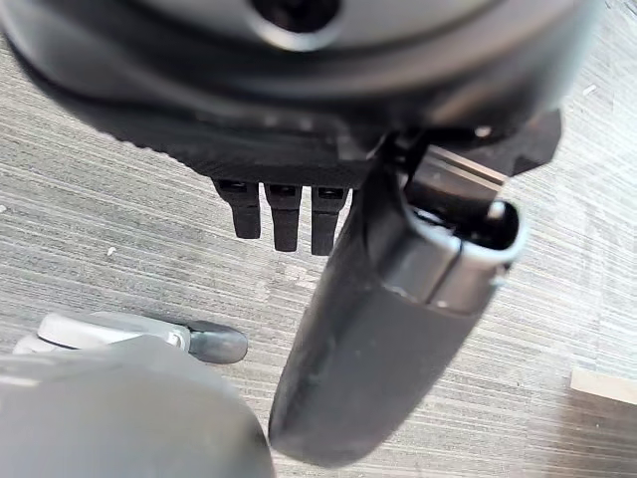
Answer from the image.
Determine the additional camera distance of the point at (589, 215) over the point at (156, 173).
Options: 372 millimeters | 640 millimeters | 216 millimeters
=> 372 millimeters
the point at (17, 183) vs the point at (599, 437), which is further away
Options: the point at (17, 183) | the point at (599, 437)
=> the point at (599, 437)
Find the depth of the point at (387, 347).
Options: 64 millimeters | 45 millimeters
=> 64 millimeters
How far off is the point at (249, 323) from the point at (599, 437)?
Options: 1051 millimeters | 2091 millimeters
=> 1051 millimeters
Checking: how far is the point at (249, 323) from my camera right now?
Options: 620 millimeters | 2537 millimeters | 992 millimeters | 1587 millimeters
=> 620 millimeters
Depth to the point at (591, 153), please.
Options: 1017 millimeters | 1594 millimeters
=> 1017 millimeters
